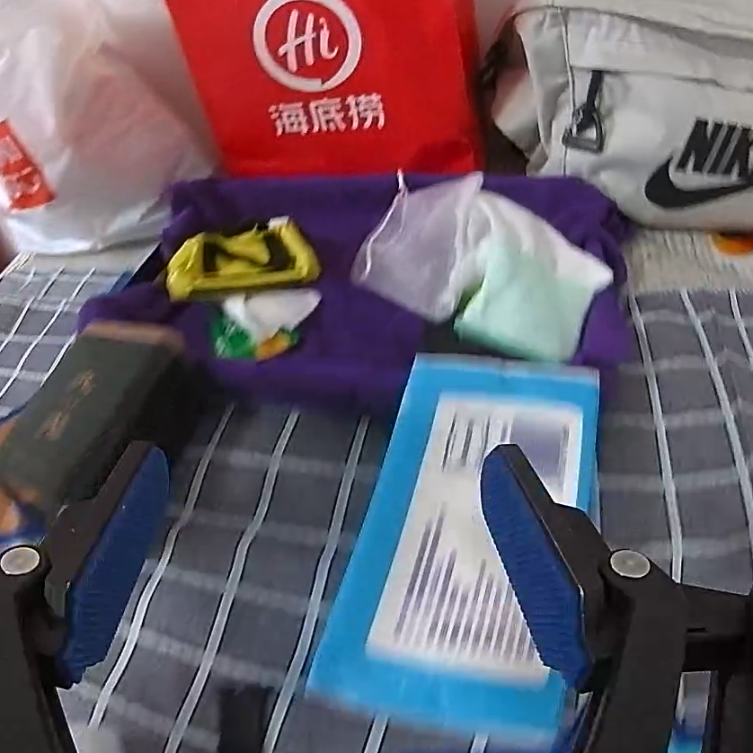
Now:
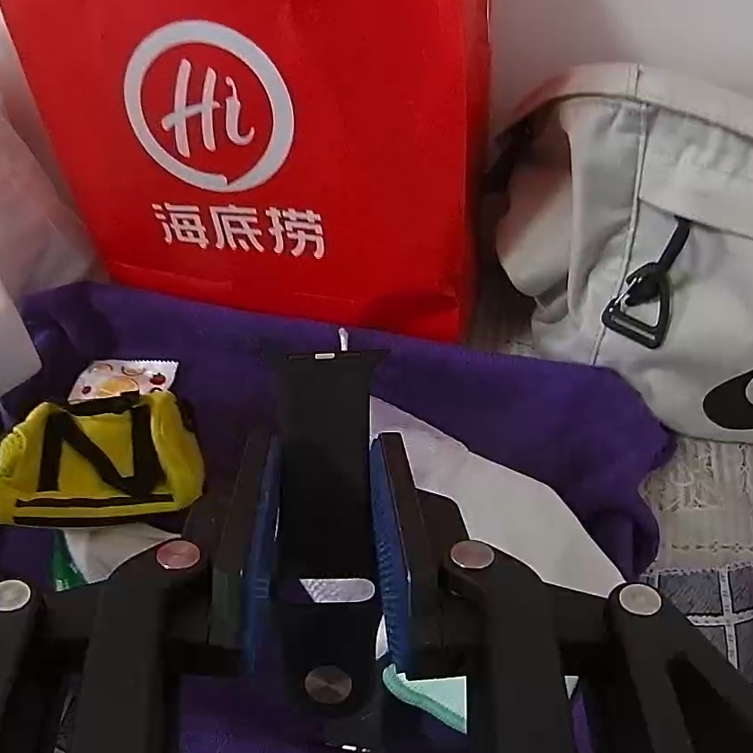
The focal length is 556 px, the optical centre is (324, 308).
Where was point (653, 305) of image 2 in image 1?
[592, 128]
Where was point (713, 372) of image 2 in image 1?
[643, 166]
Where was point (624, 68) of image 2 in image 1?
out of view
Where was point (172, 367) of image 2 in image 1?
[285, 218]
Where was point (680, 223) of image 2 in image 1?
[594, 73]
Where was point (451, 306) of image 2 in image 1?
[467, 151]
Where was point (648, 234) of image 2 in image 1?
[581, 88]
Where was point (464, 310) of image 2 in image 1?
[477, 158]
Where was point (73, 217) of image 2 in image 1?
[197, 138]
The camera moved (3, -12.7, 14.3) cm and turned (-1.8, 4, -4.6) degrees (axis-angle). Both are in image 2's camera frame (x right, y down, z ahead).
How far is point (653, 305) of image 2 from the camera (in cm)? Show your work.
Match in image 1: (592, 128)
Lens distortion: too large to triangulate
Depth by eye: about 22.5 cm
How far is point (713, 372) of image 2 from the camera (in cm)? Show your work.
Match in image 1: (643, 166)
Lens distortion: too large to triangulate
Depth by eye: about 21.6 cm
